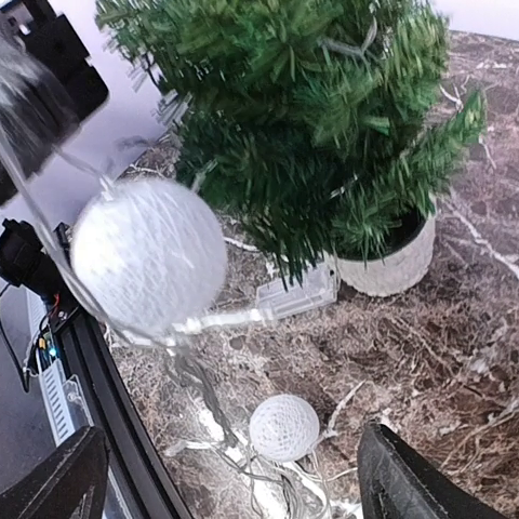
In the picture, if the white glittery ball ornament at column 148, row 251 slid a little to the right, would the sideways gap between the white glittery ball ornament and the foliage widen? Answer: no
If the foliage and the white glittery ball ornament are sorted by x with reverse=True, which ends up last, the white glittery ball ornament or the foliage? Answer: the white glittery ball ornament
